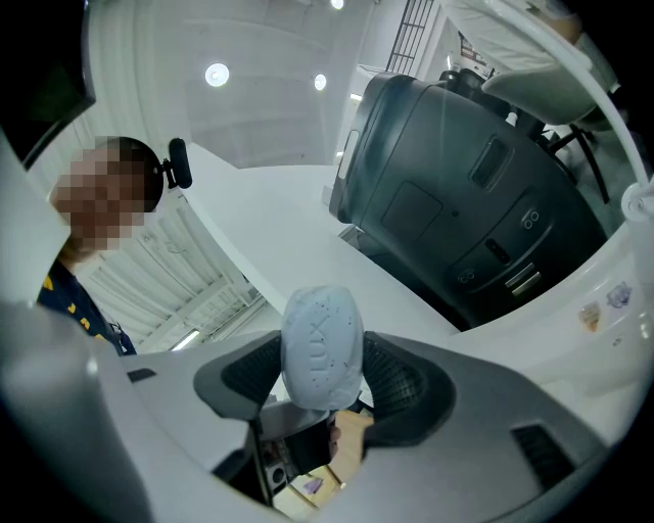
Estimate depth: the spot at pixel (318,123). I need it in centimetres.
Close to 374.9 cm.
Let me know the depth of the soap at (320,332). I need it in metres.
0.084 m from the camera.
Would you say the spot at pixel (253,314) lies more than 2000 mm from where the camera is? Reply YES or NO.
YES
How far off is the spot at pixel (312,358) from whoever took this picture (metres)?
About 0.080 m.
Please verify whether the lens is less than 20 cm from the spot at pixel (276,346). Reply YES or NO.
YES
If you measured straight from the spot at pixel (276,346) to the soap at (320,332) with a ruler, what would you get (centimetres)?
I'd say 2.8 cm.
